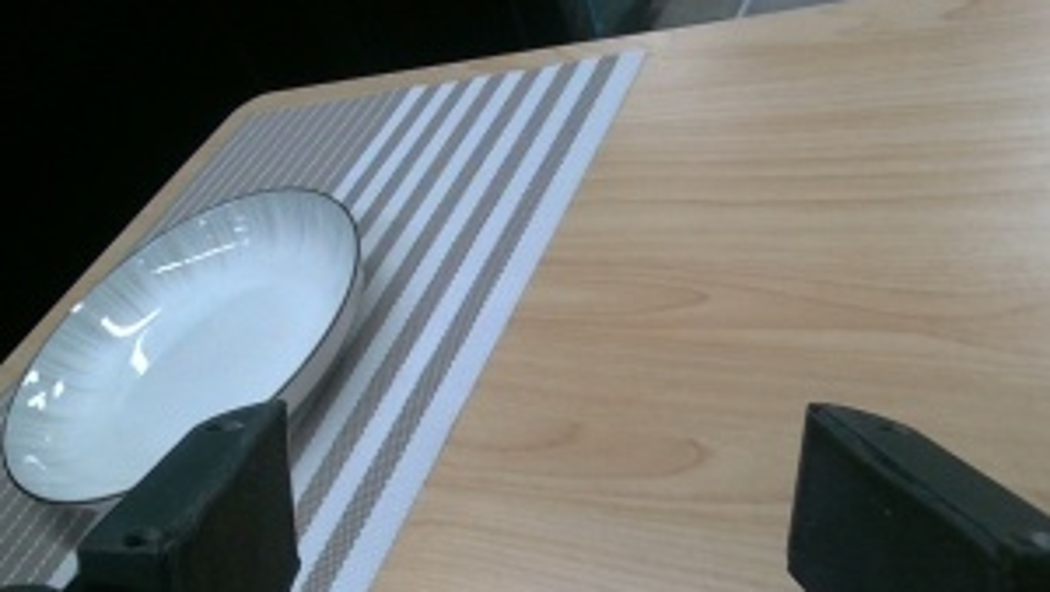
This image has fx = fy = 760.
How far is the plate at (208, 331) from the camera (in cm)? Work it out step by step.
Physical size ≈ 17.4 cm
Opposite edges: (3, 427), (358, 260)
Apparent size = √((358 − 3)² + (427 − 260)²) = 392 px
Distance = focal length × physical size ÷ apparent size = 760 × 17.4 ÷ 392 = 33.7 cm
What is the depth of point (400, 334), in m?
0.316
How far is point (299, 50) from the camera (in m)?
1.256
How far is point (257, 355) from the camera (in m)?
0.347
